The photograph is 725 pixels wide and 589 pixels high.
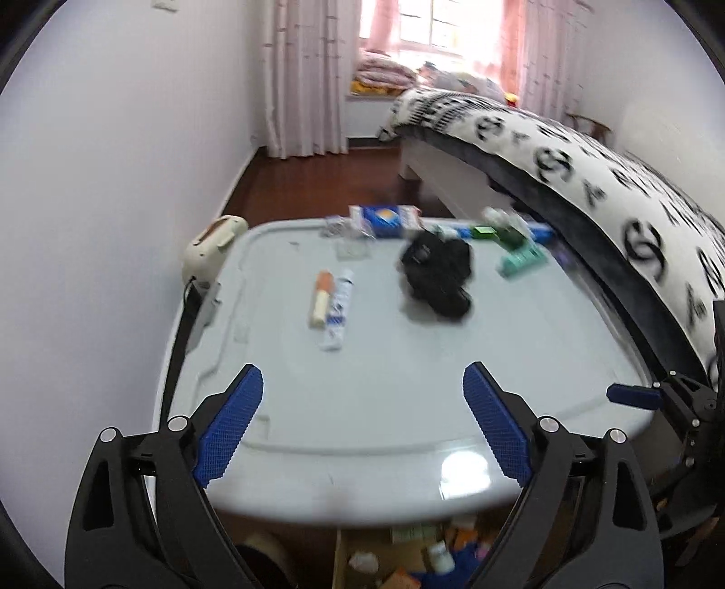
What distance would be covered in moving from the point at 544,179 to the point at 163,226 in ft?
3.094

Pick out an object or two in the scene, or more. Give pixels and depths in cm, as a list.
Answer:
- orange-capped stick [321,300]: 34.5 cm
- teal pack [521,261]: 39.7 cm
- grey plastic lid [408,399]: 26.5 cm
- blue box [385,220]: 44.1 cm
- black-and-white cover [589,172]: 38.3 cm

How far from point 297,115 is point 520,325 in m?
1.881

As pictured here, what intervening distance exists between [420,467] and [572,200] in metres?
0.523

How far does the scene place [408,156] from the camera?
4.619ft

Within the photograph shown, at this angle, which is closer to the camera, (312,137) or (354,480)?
(354,480)

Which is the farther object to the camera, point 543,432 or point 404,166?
point 404,166

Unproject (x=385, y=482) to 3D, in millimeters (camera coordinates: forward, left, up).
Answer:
(203, -18, -164)

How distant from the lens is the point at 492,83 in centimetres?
175.7

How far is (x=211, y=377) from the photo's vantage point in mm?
267

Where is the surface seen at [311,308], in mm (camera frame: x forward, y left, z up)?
(347, 67, -18)

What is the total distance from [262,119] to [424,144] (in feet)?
3.889

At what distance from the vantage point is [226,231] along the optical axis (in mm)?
699

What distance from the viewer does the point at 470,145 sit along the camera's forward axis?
685mm

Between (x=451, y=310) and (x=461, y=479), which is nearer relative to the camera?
(x=461, y=479)

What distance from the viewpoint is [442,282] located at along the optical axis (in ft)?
1.109

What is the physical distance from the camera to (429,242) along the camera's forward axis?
1.299 feet

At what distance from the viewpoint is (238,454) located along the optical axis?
21.1 centimetres
